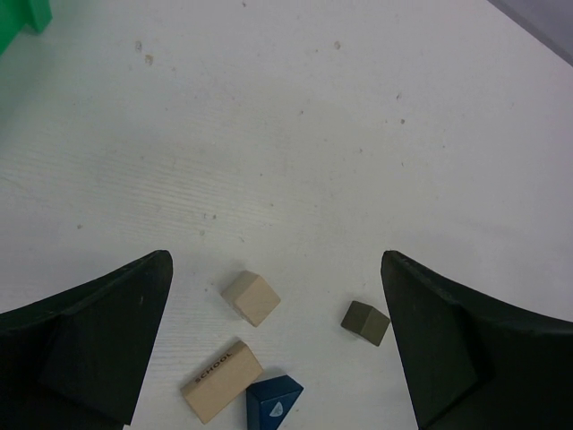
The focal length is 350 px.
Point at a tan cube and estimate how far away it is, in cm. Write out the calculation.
Position in the image: (249, 295)
Opposite edges: (235, 280), (269, 314)
Size in pixels = sqrt((269 - 235)^2 + (314 - 280)^2) = 48 px
Physical size: about 3.9 cm
Distance = focal length * physical size / size in pixels = 350 * 3.9 / 48 = 28.4 cm
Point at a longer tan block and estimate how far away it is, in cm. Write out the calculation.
Position in the image: (221, 381)
Opposite edges: (209, 366), (236, 396)
Size in pixels = sqrt((236 - 209)^2 + (396 - 366)^2) = 40 px
Physical size: about 3.2 cm
Distance = focal length * physical size / size in pixels = 350 * 3.2 / 40 = 28.0 cm
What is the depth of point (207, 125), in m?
0.28
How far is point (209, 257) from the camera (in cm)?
28.1
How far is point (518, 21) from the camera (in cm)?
52.3
